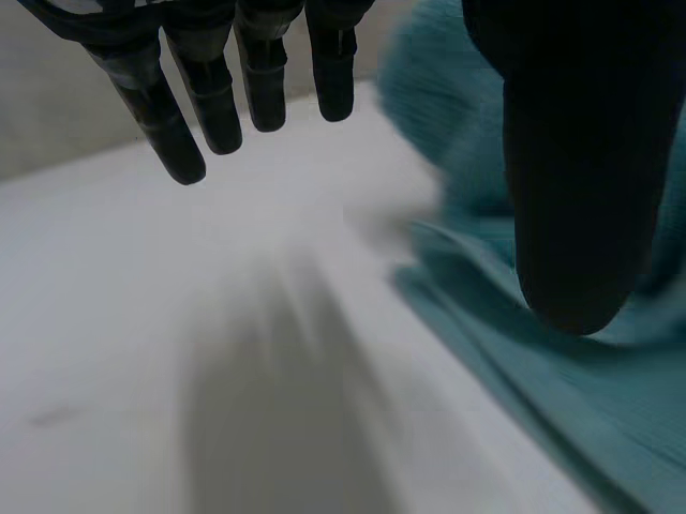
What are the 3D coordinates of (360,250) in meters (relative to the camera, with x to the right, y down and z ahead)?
(0.013, -0.008, 0.335)

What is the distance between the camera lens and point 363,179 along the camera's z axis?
0.431 meters

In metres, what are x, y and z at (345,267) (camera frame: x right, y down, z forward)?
(0.001, 0.005, 0.318)

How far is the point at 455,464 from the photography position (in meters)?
0.204

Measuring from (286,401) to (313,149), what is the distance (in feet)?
1.176

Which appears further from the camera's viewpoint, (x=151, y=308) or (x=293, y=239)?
(x=293, y=239)

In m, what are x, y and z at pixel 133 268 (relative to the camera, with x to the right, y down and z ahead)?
(-0.178, 0.007, 0.354)

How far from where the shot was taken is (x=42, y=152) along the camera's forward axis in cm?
65.0

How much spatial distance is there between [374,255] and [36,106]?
60.5cm

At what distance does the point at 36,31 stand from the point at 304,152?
42.4 centimetres

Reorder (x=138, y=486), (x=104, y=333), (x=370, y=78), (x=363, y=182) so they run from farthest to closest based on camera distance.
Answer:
(x=370, y=78) > (x=363, y=182) > (x=104, y=333) > (x=138, y=486)

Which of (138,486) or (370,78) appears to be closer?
(138,486)

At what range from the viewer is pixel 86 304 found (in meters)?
0.318

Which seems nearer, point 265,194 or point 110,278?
point 110,278

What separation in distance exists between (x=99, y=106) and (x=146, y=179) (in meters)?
0.210

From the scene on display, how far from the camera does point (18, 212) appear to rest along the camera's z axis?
1.734 feet

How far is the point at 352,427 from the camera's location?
222 millimetres

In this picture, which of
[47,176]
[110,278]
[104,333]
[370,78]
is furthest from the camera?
[370,78]

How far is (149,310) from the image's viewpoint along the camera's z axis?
0.304 metres

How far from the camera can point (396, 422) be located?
0.222 metres

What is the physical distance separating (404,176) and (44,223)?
0.412 m

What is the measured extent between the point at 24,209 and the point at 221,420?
48.1 centimetres

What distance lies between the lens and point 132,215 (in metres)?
0.447
